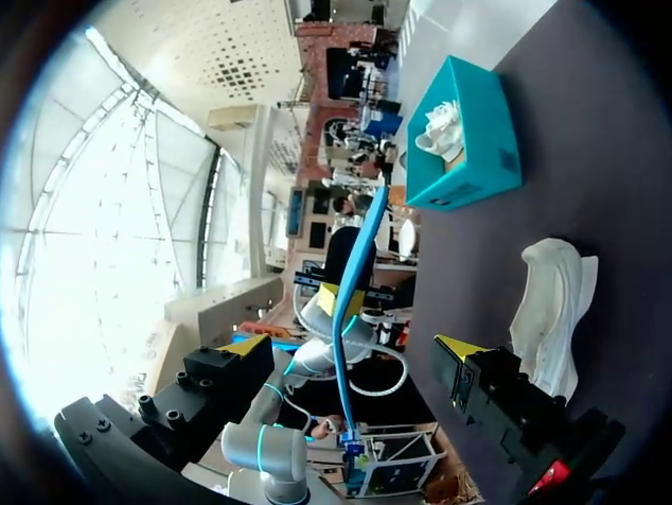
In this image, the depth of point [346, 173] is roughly 5.29 m.
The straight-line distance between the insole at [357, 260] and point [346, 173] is 5.49 m.
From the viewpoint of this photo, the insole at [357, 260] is 0.17 m away.
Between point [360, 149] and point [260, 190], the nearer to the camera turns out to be point [360, 149].
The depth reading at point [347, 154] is 5.62 m.
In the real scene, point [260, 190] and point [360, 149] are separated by 3.79 m, point to point.
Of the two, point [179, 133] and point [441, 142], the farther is point [179, 133].
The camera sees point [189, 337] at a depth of 4.57 m.
